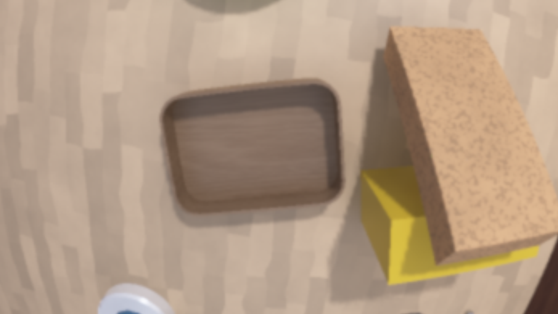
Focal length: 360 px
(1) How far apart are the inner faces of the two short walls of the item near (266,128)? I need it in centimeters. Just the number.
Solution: 13.3
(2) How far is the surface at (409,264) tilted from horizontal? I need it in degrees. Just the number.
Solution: 0
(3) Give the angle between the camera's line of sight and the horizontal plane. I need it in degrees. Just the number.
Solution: 74
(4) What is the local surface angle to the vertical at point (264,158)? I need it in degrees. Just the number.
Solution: 90
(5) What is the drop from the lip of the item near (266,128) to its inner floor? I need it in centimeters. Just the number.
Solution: 2.7
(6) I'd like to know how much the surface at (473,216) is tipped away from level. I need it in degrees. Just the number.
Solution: 46
